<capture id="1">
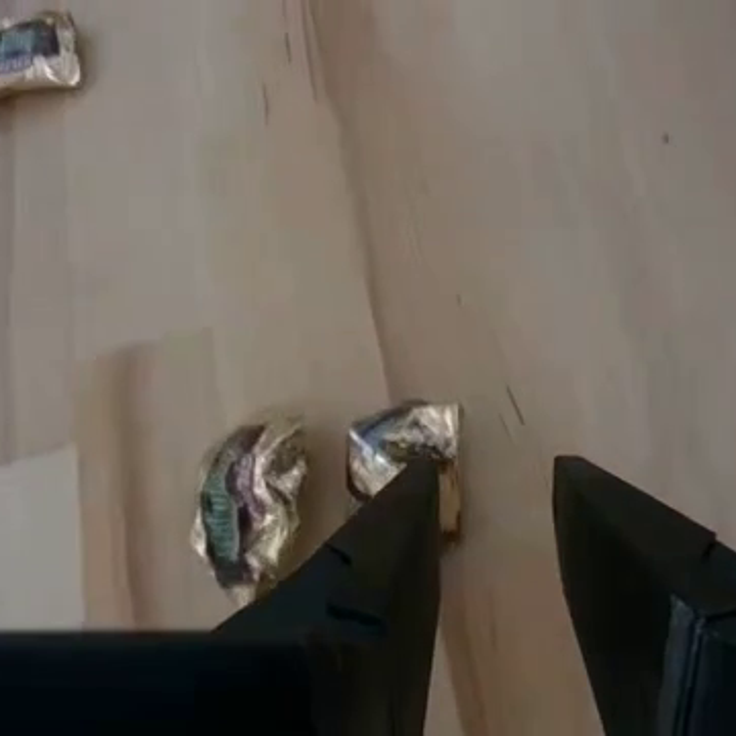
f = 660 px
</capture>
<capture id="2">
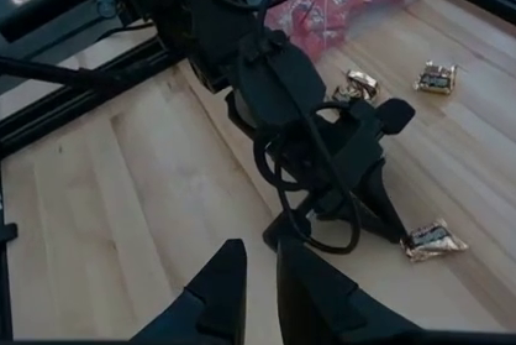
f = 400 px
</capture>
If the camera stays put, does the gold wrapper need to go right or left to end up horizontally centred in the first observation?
Right
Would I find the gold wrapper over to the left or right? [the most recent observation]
Right
